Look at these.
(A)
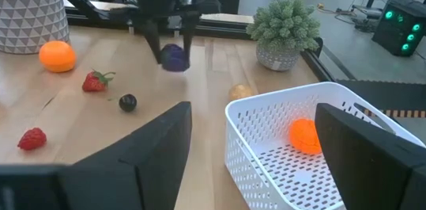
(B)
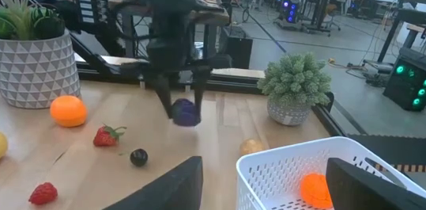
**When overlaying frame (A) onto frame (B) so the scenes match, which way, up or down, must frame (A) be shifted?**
down

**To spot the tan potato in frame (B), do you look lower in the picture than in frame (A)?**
yes

